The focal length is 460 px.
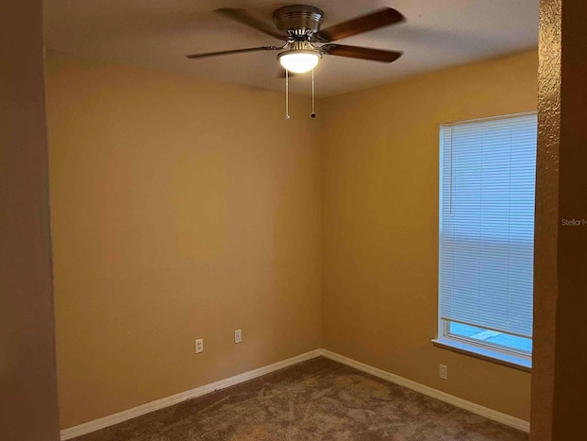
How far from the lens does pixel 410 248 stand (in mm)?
3642

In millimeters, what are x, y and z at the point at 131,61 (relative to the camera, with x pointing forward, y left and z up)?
(3088, 1095, 1072)

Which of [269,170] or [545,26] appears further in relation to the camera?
[269,170]

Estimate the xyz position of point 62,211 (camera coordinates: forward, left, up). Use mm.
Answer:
(2907, 1470, 60)

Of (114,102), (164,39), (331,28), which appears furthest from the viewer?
(114,102)

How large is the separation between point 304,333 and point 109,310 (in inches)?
74.6

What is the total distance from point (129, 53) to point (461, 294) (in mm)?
2843

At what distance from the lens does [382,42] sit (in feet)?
8.91

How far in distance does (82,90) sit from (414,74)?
7.72ft

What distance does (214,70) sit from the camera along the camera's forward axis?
330cm

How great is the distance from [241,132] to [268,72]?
61 centimetres

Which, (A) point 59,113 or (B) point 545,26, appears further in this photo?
(A) point 59,113

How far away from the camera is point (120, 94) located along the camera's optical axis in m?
3.14

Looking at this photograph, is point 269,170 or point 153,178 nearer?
point 153,178

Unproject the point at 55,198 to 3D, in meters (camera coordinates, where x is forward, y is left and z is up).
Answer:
(2.87, 1.50, 0.14)

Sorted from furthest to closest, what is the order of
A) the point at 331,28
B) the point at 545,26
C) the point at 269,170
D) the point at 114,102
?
the point at 269,170 → the point at 114,102 → the point at 331,28 → the point at 545,26

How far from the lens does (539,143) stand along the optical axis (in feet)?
1.95

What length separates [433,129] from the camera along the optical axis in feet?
11.3

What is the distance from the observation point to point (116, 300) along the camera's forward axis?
3.18 metres

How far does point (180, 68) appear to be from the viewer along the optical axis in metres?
3.25

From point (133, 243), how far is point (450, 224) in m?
2.33

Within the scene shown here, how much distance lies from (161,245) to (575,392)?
10.2ft

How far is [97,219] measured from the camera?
3.06 meters
